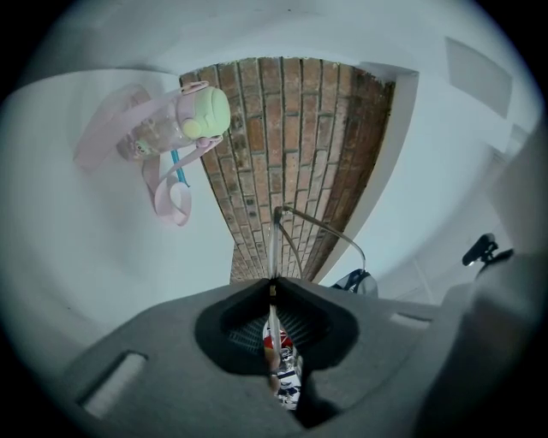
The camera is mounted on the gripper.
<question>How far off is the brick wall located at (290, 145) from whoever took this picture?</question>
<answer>16.6 inches</answer>
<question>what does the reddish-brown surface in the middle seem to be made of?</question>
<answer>bricks with mortar</answer>
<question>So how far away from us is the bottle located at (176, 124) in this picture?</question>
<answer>4.8 inches</answer>
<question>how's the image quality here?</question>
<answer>a bit soft, with fisheye distortion and dark corners</answer>
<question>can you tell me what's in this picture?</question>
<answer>it's a round fisheye view past a dark gripper, with white surfaces, a patch of brickwork and a bottle with a light green top and a pink strap.</answer>
